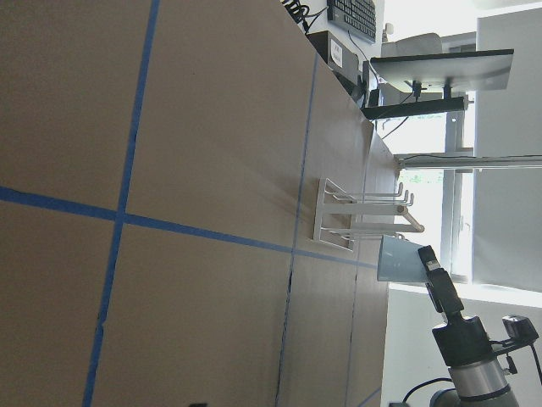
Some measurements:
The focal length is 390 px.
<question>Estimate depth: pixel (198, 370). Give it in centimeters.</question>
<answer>49.8 centimeters</answer>
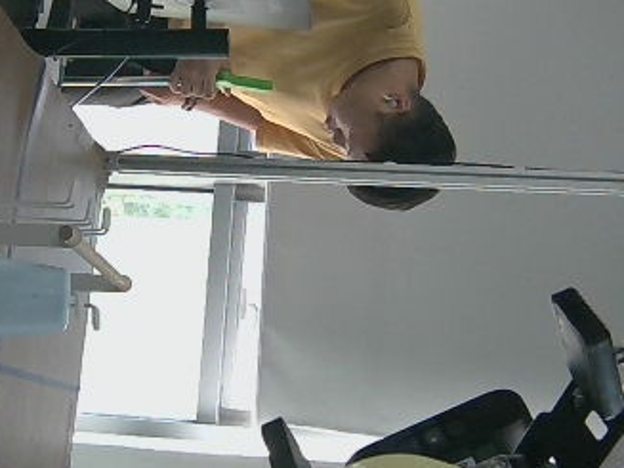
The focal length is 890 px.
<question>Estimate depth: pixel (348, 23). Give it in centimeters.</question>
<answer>170.0 centimeters</answer>
